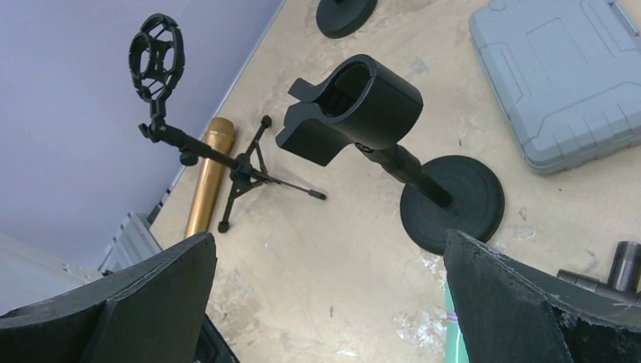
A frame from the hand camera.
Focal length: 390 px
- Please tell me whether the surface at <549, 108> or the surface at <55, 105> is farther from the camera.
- the surface at <55, 105>
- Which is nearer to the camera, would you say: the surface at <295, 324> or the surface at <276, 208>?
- the surface at <295, 324>
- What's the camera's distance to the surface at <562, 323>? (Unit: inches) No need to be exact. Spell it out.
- three inches
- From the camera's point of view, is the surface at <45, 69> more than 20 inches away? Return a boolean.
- true
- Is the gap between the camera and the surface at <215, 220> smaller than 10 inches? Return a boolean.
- false
